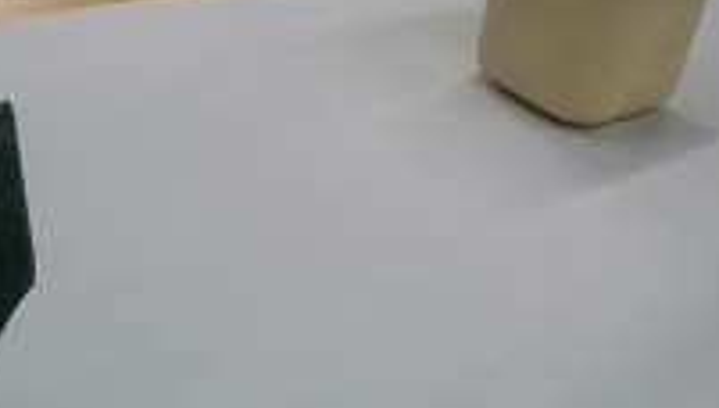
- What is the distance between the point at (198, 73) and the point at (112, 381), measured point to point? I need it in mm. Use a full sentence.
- From the point at (198, 73) to the point at (112, 381) it is 203 millimeters.
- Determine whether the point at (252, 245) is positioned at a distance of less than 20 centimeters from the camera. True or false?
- false
